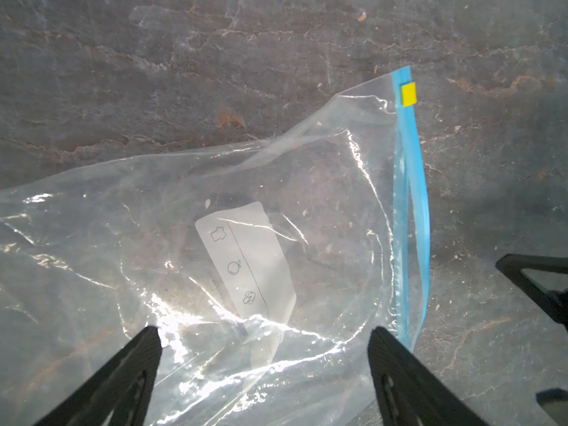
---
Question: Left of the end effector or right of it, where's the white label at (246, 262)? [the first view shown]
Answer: Left.

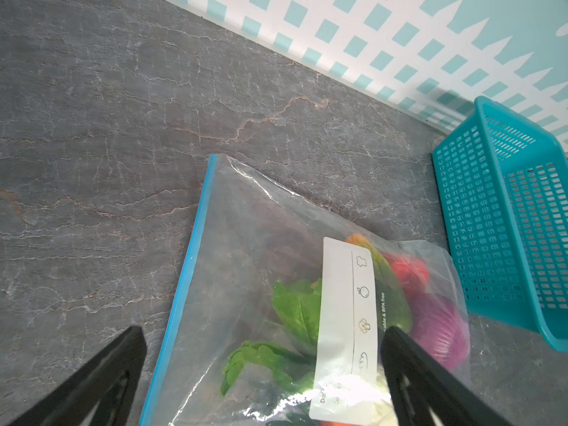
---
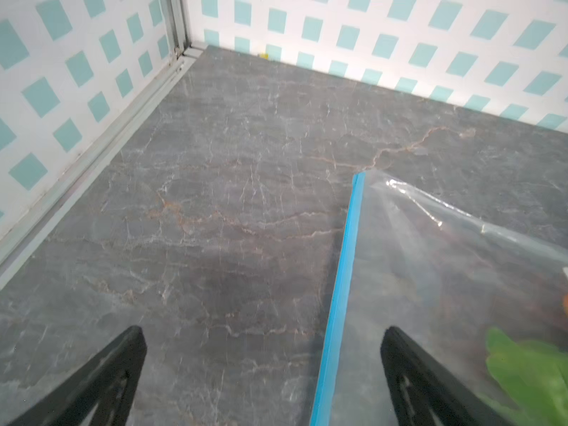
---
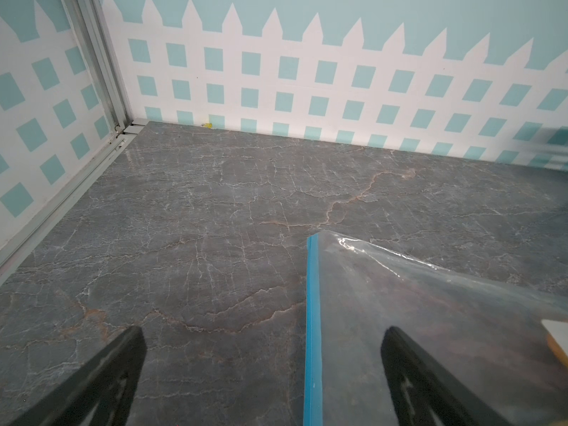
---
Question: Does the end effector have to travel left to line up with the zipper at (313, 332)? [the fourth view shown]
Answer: Nope.

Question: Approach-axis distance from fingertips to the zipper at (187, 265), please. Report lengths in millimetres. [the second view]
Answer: Roughly 129 millimeters.

